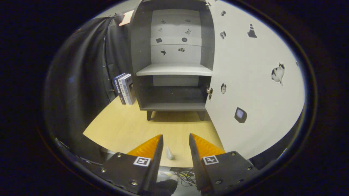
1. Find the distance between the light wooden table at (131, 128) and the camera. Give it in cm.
43.6 centimetres
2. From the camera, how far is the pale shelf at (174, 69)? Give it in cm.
35.7 centimetres
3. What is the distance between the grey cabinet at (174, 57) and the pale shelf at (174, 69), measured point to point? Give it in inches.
10.2 inches
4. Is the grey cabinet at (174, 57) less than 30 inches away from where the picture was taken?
yes
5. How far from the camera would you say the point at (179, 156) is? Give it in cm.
30.5 centimetres
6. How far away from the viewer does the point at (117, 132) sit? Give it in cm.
39.5 centimetres
